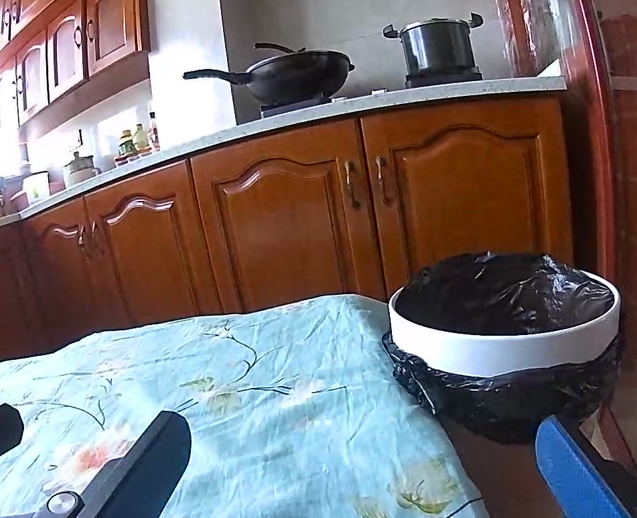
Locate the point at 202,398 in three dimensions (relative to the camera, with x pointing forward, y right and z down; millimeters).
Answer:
(322, -99, 114)

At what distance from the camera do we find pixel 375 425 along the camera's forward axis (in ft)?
0.80

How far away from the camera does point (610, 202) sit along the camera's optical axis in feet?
2.12

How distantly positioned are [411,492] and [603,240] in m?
0.79

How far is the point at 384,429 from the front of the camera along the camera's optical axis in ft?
0.77

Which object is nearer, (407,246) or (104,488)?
(104,488)

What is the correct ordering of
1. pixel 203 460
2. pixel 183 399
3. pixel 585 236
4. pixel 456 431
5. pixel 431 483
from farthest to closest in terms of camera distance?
pixel 585 236
pixel 183 399
pixel 456 431
pixel 203 460
pixel 431 483

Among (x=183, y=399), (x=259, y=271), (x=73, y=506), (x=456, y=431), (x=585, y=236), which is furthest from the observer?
(x=259, y=271)

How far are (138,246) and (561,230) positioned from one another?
1.13 m

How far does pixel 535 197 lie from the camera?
31.99 inches

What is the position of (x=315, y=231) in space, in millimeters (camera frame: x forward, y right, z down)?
(982, -8, -65)

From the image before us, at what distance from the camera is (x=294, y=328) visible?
1.470 feet

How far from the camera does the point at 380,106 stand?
0.85 meters

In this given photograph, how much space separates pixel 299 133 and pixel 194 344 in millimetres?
617

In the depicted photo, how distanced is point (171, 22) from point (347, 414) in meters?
1.51

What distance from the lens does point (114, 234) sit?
117.9cm

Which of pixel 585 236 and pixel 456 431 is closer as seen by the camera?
pixel 456 431

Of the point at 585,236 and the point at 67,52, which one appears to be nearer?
the point at 585,236

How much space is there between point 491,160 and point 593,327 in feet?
2.21

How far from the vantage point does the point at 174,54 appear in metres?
1.30

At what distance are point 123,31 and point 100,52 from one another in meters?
0.14

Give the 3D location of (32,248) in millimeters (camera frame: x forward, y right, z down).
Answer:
(1334, -1125, -68)

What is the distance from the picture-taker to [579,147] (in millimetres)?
777
